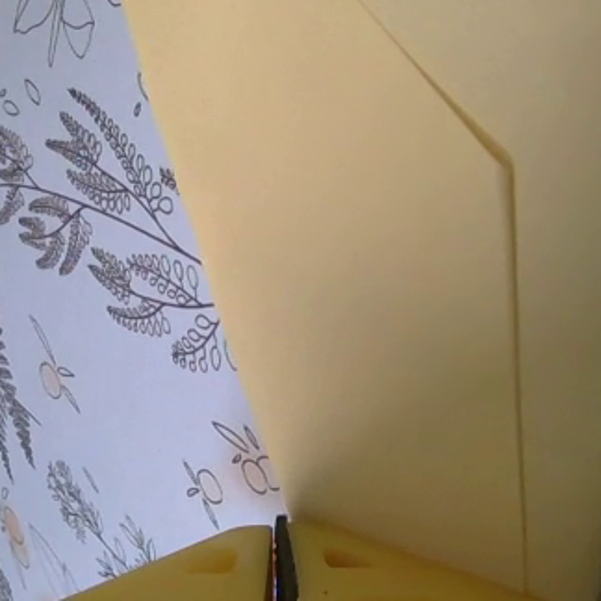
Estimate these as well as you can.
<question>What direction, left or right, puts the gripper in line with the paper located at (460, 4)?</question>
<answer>Right.</answer>
